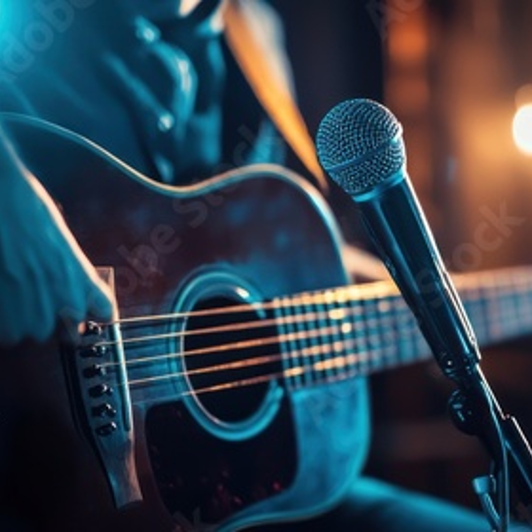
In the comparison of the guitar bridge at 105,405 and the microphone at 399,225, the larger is the microphone.
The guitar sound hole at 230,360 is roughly 9.1 cm across.
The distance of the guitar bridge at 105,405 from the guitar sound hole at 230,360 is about 11.9 cm.
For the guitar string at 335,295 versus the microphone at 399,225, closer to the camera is the microphone.
